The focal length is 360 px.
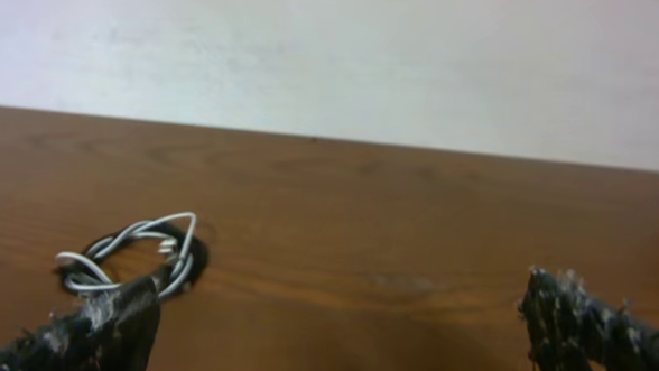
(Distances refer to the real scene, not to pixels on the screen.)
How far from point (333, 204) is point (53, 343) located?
422 millimetres

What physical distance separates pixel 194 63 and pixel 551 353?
2.050 ft

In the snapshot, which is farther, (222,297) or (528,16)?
(528,16)

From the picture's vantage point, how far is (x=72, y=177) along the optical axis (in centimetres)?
50.3

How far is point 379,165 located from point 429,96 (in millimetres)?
139

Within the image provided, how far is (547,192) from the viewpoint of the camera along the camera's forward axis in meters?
0.538

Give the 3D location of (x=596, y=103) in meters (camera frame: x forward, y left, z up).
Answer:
(0.560, -0.420, 0.129)

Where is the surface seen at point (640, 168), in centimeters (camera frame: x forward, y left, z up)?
(60.9, -53.2, 2.9)

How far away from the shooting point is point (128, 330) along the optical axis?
0.267ft

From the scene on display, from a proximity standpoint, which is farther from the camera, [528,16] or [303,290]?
[528,16]

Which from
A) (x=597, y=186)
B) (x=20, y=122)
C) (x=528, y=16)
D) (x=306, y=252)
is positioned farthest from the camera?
(x=20, y=122)

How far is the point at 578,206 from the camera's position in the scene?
1.672ft

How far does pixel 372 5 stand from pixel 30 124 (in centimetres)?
60.4

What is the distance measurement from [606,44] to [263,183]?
1.745 feet

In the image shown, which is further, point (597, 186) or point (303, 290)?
point (597, 186)

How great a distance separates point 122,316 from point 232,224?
14.55 inches

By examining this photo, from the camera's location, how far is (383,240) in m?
0.433

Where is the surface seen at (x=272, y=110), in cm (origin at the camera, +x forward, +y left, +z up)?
(62.3, 9.7, 12.9)

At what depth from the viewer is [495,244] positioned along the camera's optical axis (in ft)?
1.428

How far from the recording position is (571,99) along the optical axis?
560 millimetres

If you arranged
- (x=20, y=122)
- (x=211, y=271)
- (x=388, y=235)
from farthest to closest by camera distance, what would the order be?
(x=20, y=122)
(x=388, y=235)
(x=211, y=271)

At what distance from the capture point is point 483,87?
0.566 meters

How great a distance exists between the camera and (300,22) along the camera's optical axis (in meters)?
0.542
